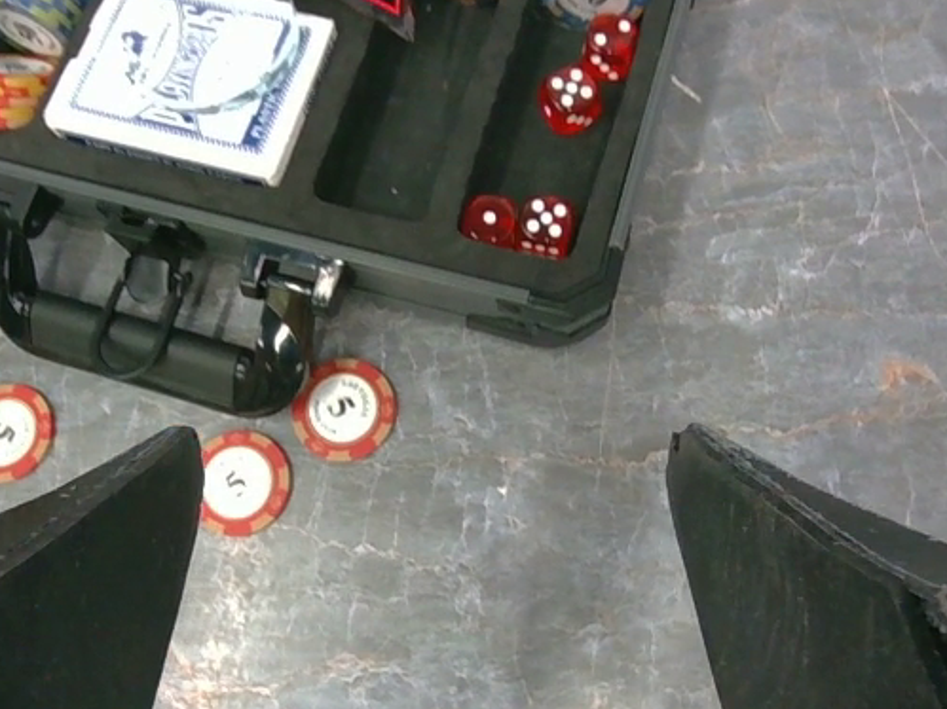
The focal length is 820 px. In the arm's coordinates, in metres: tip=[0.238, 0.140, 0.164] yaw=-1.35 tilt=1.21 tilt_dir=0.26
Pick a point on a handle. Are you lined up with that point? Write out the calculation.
Handle: pixel (236, 380)
Where the gripper would land if lowered vertically: (481, 530)
Error right in the image ~ -0.088 m
Error up in the image ~ 0.051 m
Image right, in the arm's axes = (cos(yaw), sin(yaw)) = (cos(-1.35), sin(-1.35)) = (0.219, -0.976)
Image up, in the arm's axes = (-sin(yaw), cos(yaw)) = (0.976, 0.219)
Move = error right * image right + error up * image up = -0.088 * (0.219, -0.976) + 0.051 * (0.976, 0.219) = (0.031, 0.097) m
New position = tip + move = (0.238, 0.140) + (0.031, 0.097) = (0.269, 0.237) m
Length of the move = sqrt(0.031**2 + 0.097**2) = 0.102 m
Lined up (within 0.02 m)? 0.102 >= 0.02, so no
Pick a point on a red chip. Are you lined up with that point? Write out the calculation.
Red chip: pixel (241, 455)
Where the gripper would land if lowered vertically: (481, 530)
Error right in the image ~ -0.090 m
Error up in the image ~ 0.027 m
Image right, in the arm's axes = (cos(yaw), sin(yaw)) = (cos(-1.35), sin(-1.35)) = (0.219, -0.976)
Image up, in the arm's axes = (-sin(yaw), cos(yaw)) = (0.976, 0.219)
Move = error right * image right + error up * image up = -0.090 * (0.219, -0.976) + 0.027 * (0.976, 0.219) = (0.007, 0.094) m
New position = tip + move = (0.238, 0.140) + (0.007, 0.094) = (0.245, 0.234) m
Length of the move = sqrt(0.007**2 + 0.094**2) = 0.094 m
Lined up (within 0.02 m)? 0.094 >= 0.02, so no
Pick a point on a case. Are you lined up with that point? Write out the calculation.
Case: pixel (426, 133)
Where the gripper would land if lowered vertically: (481, 530)
Error right in the image ~ -0.018 m
Error up in the image ~ 0.143 m
Image right, in the arm's axes = (cos(yaw), sin(yaw)) = (cos(-1.35), sin(-1.35)) = (0.219, -0.976)
Image up, in the arm's axes = (-sin(yaw), cos(yaw)) = (0.976, 0.219)
Move = error right * image right + error up * image up = -0.018 * (0.219, -0.976) + 0.143 * (0.976, 0.219) = (0.136, 0.049) m
New position = tip + move = (0.238, 0.140) + (0.136, 0.049) = (0.374, 0.189) m
Length of the move = sqrt(0.136**2 + 0.049**2) = 0.145 m
Lined up (within 0.02 m)? 0.145 >= 0.02, so no
